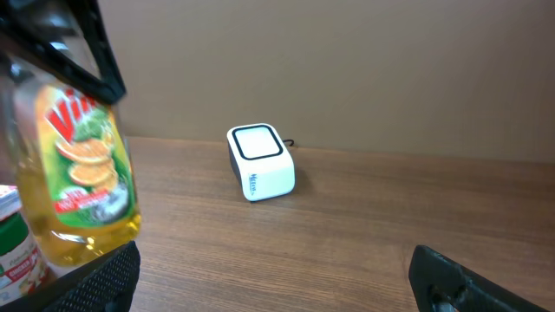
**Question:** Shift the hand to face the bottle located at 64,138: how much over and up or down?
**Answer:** 118mm to the left and 15mm up

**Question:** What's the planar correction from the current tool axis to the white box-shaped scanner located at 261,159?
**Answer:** 23mm to the left and 120mm down

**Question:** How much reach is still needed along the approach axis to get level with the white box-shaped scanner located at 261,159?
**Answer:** 330mm

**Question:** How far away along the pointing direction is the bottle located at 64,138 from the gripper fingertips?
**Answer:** 74mm

